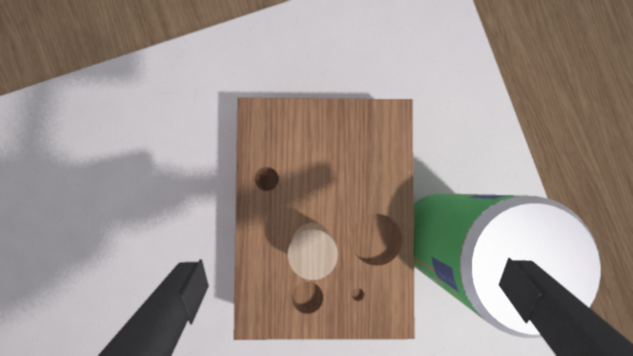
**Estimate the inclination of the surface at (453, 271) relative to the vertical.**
0 degrees.

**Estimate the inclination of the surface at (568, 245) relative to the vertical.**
90 degrees.

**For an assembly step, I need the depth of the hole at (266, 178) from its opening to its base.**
2.0 cm.

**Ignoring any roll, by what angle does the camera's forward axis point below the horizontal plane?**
88 degrees.

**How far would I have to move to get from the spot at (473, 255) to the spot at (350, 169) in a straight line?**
9.3 cm.

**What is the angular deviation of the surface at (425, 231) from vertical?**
0 degrees.

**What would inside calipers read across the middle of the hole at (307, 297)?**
2.2 cm.

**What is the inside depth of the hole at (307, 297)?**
1.2 cm.

